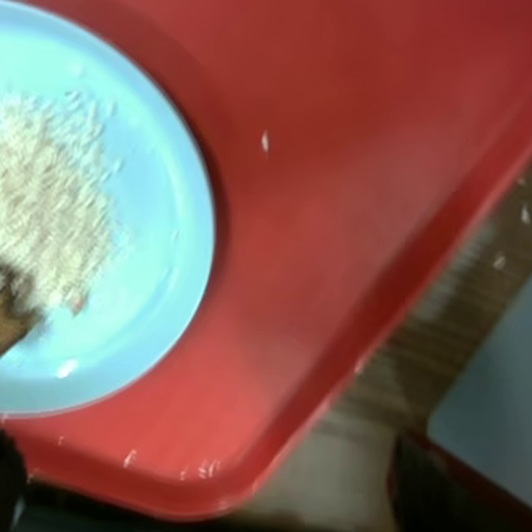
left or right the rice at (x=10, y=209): Left.
